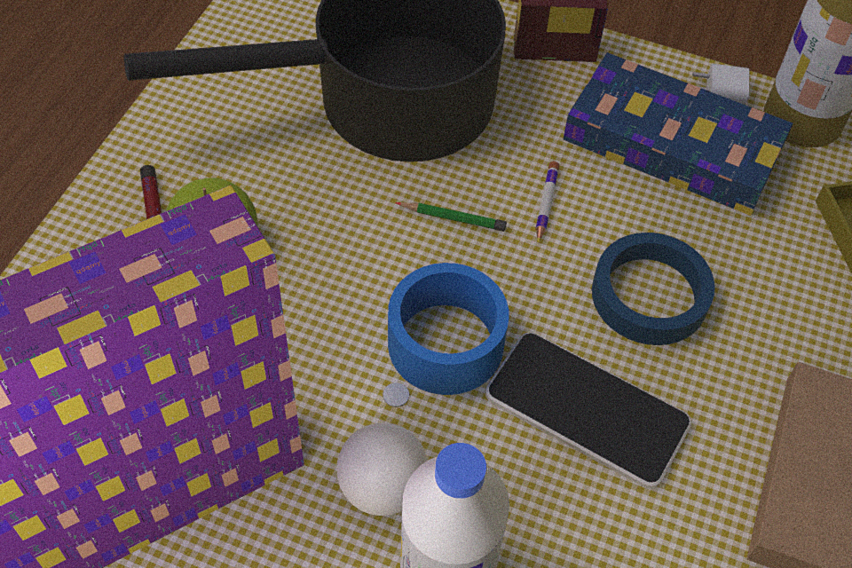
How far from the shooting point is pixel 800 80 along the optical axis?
983mm

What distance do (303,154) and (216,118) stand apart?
0.095 meters

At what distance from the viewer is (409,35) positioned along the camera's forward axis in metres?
1.097

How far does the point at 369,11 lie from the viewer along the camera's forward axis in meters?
1.060

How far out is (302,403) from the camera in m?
0.865

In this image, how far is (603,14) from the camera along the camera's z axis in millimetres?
1040

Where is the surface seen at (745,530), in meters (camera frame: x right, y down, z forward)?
(0.237, 0.183, 0.816)

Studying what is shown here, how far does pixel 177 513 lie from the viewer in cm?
78.2

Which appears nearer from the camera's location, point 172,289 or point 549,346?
point 172,289

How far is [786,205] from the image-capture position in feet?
3.263

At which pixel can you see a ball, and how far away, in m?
[379, 467], 0.766 m

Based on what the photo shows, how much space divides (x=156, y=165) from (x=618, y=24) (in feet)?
5.654

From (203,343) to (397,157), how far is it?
410 mm

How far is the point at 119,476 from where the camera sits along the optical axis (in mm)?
700

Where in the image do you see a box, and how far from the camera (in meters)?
(559,29), 1.057 meters

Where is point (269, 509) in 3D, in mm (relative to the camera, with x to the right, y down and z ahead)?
(-116, 167, 813)

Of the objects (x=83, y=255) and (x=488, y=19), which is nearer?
(x=83, y=255)

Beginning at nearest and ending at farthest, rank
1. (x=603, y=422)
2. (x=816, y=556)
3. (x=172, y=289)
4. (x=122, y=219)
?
(x=172, y=289)
(x=816, y=556)
(x=603, y=422)
(x=122, y=219)
